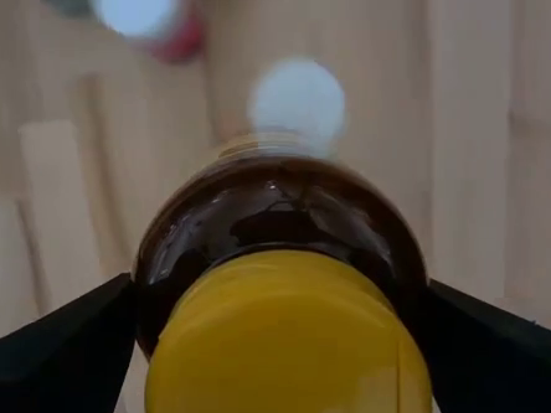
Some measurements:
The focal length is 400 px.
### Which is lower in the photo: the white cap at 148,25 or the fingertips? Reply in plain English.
The fingertips are lower in the photo.

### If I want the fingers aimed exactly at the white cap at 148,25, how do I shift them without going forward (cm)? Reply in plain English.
Move 5.3 cm to the left and 8.0 cm up to align with the white cap at 148,25.

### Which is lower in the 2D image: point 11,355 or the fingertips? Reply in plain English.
Point 11,355 is lower in the 2D image.

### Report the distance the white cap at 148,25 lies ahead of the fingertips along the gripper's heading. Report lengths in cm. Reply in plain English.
About 10.7 cm along the axis.

